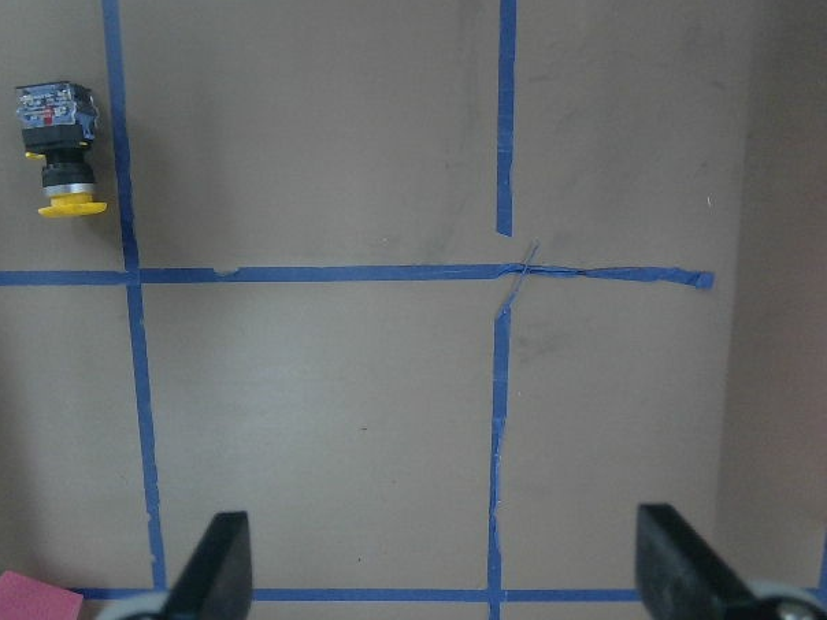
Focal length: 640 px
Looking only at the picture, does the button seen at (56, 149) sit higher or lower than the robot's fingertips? higher
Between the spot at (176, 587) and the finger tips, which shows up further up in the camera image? the finger tips
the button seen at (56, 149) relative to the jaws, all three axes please 211 millimetres left, 120 millimetres up, 224 millimetres forward
